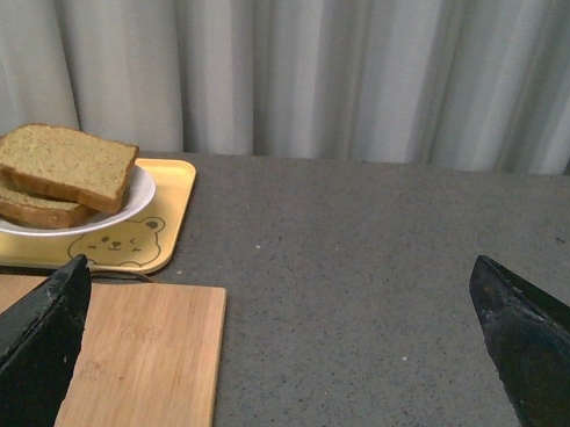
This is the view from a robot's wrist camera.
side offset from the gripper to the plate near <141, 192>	left 4.2 inches
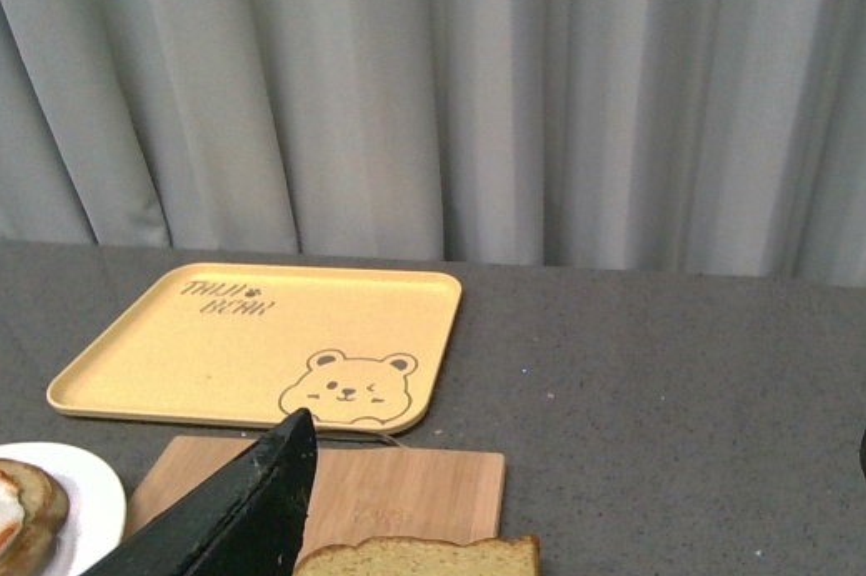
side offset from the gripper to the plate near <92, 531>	left 10.4 inches
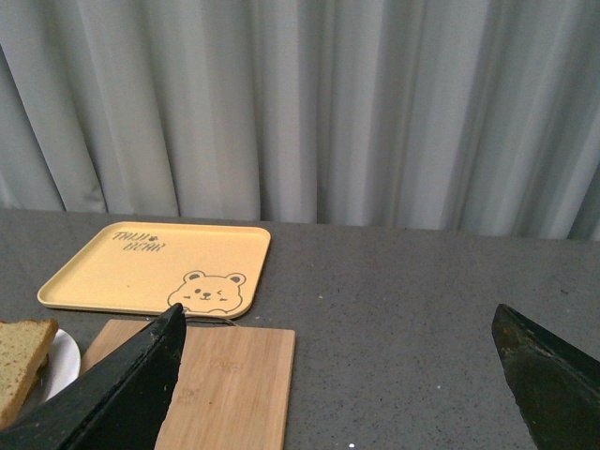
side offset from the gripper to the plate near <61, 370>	left 10.4 inches
